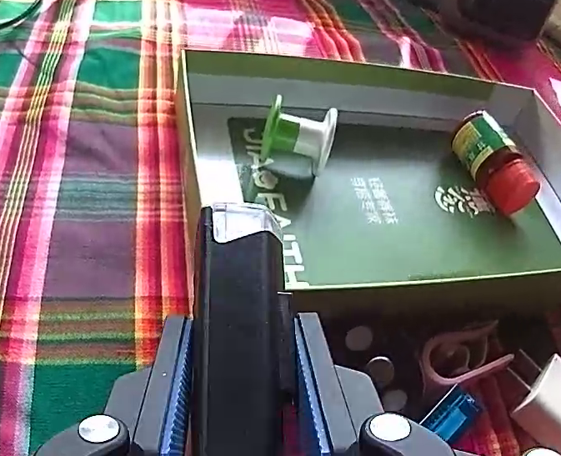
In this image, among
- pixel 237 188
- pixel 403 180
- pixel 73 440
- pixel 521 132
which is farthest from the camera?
pixel 521 132

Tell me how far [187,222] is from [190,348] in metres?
0.12

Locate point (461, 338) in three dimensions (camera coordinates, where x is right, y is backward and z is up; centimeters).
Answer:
(7.4, -19.8, -4.6)

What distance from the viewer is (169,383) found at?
0.09 metres

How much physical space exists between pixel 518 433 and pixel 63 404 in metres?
0.18

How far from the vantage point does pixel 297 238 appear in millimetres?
230

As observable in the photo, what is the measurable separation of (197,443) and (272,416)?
0.02 metres

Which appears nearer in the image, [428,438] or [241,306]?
[428,438]

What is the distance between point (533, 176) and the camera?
26.1cm

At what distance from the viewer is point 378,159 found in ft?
0.93

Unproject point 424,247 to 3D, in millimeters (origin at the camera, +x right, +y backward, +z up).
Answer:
(71, -248, -10)

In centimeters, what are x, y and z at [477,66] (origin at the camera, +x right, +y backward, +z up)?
(17.3, -40.9, 13.7)

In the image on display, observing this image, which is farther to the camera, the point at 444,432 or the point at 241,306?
the point at 444,432

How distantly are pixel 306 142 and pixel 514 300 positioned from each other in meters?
0.12

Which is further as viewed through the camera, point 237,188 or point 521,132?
point 521,132

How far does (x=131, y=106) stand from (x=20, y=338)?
145 mm

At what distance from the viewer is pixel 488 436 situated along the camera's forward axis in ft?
0.62

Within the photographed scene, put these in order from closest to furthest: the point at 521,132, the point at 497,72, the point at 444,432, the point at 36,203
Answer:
the point at 444,432 → the point at 36,203 → the point at 521,132 → the point at 497,72

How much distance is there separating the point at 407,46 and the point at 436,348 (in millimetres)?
280

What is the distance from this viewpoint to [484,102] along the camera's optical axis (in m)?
0.32

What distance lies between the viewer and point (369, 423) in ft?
0.27

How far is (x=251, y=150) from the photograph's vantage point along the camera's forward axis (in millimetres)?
262

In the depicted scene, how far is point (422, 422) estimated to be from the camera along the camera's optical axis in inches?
6.54
